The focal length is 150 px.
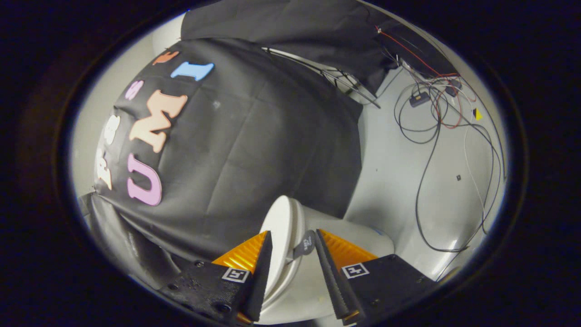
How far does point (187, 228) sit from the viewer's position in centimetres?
53.3

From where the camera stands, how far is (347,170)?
0.656 meters

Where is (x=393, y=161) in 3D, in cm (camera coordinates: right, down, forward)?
(38.9, -2.5, 48.3)

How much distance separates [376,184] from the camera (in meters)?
0.525

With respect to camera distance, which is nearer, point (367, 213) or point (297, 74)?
point (367, 213)

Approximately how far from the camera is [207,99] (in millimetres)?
525

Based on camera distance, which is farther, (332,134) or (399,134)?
(332,134)

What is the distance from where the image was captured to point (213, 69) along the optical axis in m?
0.508

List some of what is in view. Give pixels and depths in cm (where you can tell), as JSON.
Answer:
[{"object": "wall", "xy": [254, 136], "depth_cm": 56.7}, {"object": "toilet", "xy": [358, 236]}, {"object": "floor", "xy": [399, 181], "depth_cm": 41.2}, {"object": "lid", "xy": [282, 227]}]

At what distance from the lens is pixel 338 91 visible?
73.9cm

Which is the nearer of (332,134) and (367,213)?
(367,213)

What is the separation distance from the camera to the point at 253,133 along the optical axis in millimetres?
567

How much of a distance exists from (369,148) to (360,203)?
31.0cm

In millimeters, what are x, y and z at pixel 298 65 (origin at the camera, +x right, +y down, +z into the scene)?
(21, -654, 634)

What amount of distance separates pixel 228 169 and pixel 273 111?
1.098 feet

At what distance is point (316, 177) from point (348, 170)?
16.5 centimetres

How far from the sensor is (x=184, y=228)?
530mm

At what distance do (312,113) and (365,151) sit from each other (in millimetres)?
341
